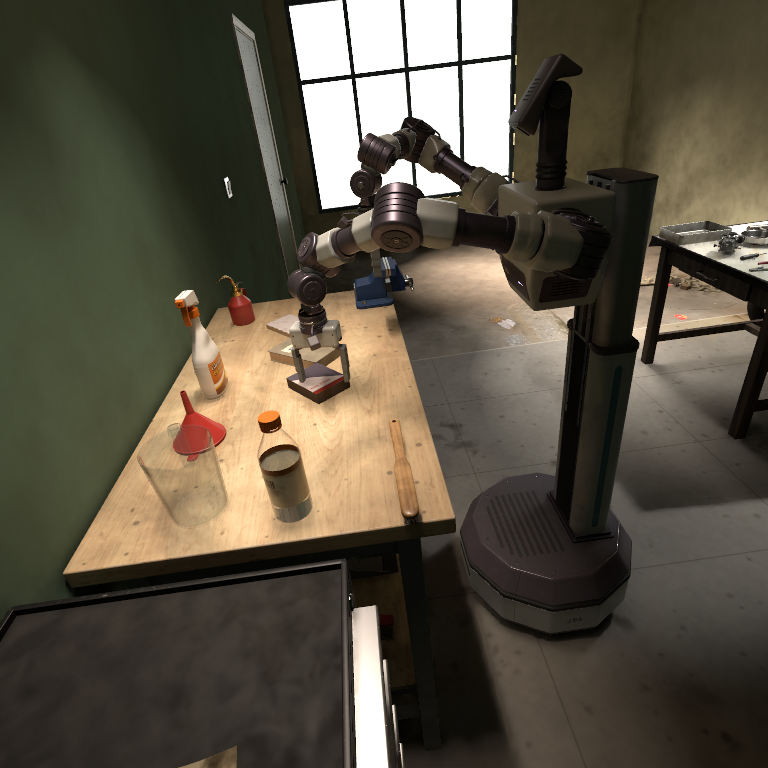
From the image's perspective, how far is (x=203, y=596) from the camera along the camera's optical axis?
2.120ft

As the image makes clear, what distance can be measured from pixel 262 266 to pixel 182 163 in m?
1.148

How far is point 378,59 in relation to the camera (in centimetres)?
478.9

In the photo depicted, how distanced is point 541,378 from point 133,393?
90.49 inches

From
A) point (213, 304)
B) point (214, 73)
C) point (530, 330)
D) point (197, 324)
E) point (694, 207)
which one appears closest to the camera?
point (197, 324)

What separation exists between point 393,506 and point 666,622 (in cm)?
123.3

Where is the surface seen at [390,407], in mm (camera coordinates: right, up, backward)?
(15, -54, -1104)

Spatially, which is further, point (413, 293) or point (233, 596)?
point (413, 293)

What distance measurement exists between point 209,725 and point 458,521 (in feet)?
5.095

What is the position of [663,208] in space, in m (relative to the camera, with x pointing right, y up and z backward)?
(2.782, 1.747, -4.805)

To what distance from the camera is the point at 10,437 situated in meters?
0.723

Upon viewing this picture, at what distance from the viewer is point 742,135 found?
374.2 centimetres

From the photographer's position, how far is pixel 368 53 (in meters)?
4.758

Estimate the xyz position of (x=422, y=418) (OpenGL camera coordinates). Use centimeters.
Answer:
(8.4, -7.5, -105.3)

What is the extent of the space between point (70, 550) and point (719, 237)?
2.821 metres

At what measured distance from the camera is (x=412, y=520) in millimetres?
800

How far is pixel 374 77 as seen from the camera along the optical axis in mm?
4861

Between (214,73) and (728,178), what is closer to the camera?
(214,73)

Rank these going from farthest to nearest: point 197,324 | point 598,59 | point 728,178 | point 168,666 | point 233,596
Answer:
point 598,59 > point 728,178 > point 197,324 > point 233,596 > point 168,666

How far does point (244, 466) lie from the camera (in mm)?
975

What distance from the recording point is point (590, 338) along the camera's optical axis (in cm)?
122.9

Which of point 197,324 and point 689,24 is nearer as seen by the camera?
point 197,324

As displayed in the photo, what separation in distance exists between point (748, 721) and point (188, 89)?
2.701m
